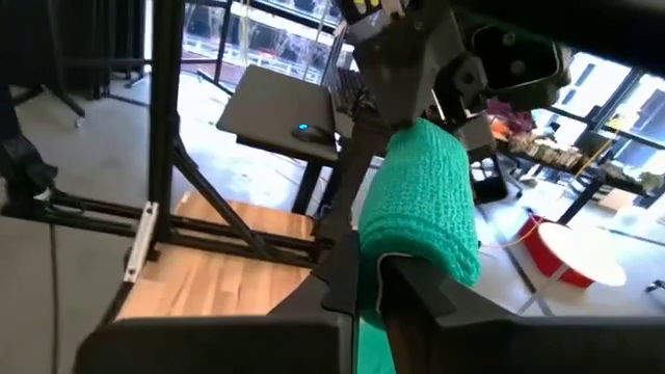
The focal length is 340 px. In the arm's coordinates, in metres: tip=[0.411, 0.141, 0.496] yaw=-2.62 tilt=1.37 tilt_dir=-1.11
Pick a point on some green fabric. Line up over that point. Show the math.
Green fabric: at (417, 222)
Going straight down, the gripper lands at: (370, 244)
Gap right in the picture ≈ 0.005 m
Gap up in the picture ≈ -0.010 m (measured in the arm's xy plane; from this camera angle, the point appears above the landing spot)
Picture right, in the arm's axes = (cos(yaw), sin(yaw)) = (cos(-2.62), sin(-2.62)) = (-0.867, -0.498)
Picture up, in the arm's axes = (-sin(yaw), cos(yaw)) = (0.498, -0.867)
Move = gap right * picture right + gap up * picture up = 0.005 * (-0.867, -0.498) + (-0.010) * (0.498, -0.867) = (-0.009, 0.006) m
Goal = tip + move = (0.411, 0.141) + (-0.009, 0.006) = (0.402, 0.147) m
Length of the move = sqrt((-0.009)^2 + 0.006^2) = 0.011 m
Lined up already (within 0.02 m)? 0.011 < 0.02, so yes
